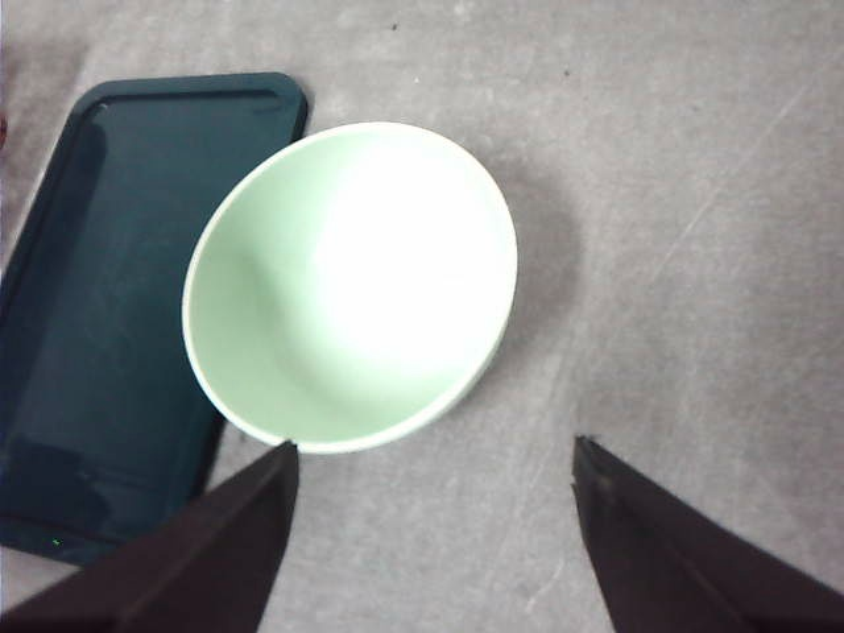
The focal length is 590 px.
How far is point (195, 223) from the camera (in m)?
0.324
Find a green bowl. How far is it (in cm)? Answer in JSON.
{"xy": [350, 284], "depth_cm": 29.4}
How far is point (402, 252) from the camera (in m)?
0.292
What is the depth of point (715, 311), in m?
0.243
